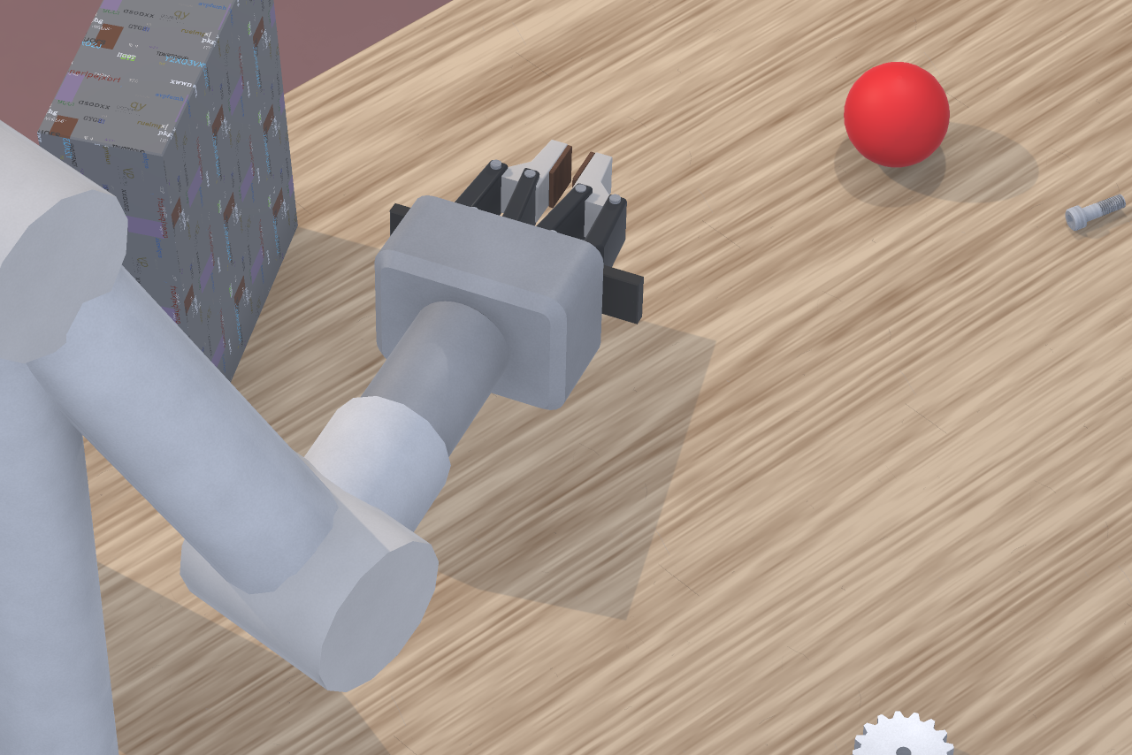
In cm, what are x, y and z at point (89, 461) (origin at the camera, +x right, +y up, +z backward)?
(-24.2, -4.2, -188.6)

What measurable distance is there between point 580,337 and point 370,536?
0.533ft

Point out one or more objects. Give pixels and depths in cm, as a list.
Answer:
- ball (897, 114): 196.4 cm

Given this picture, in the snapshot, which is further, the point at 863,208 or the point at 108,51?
the point at 863,208

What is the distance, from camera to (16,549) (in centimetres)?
130.0

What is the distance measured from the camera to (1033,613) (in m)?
1.815

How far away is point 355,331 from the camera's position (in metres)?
1.939

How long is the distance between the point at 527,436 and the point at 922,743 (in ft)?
0.904

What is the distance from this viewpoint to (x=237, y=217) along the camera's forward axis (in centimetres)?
186.9

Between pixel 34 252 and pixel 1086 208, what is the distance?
2.976 feet

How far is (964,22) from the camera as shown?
207.6cm

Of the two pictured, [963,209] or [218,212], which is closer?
[218,212]

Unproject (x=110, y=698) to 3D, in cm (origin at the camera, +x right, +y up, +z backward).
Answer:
(-17.2, -12.1, -139.8)

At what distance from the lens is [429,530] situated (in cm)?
185.4

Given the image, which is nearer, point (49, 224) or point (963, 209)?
point (49, 224)

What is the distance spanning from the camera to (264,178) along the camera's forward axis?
6.247ft

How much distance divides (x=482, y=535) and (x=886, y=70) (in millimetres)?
346

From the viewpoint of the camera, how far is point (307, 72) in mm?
3200
